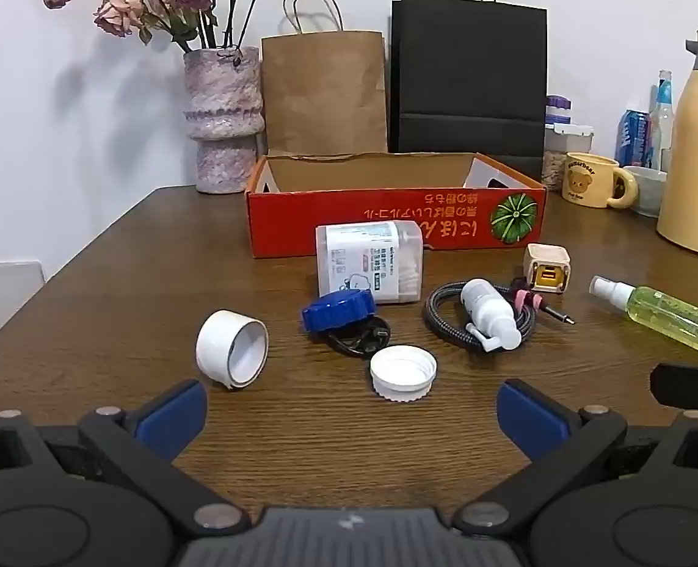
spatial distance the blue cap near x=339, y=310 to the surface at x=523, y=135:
22 inches
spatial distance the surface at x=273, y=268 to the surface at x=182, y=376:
7 inches
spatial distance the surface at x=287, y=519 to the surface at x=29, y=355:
14 inches
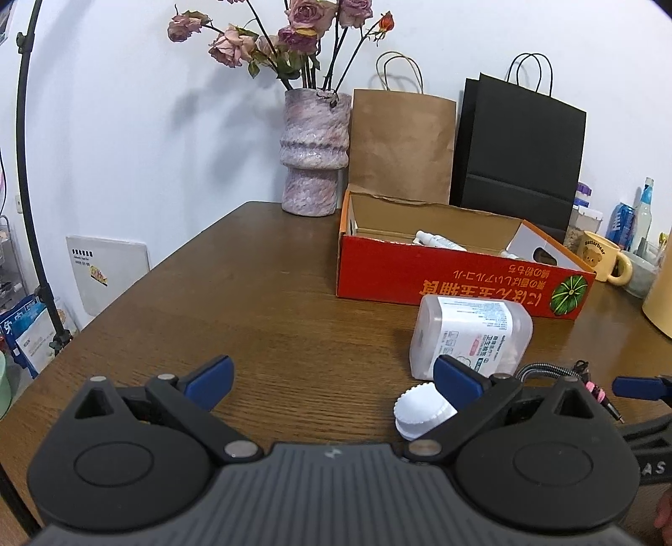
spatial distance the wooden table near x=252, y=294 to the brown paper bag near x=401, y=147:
17 inches
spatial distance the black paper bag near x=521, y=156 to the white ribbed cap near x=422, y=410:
21 inches
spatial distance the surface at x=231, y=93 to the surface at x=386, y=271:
23 inches
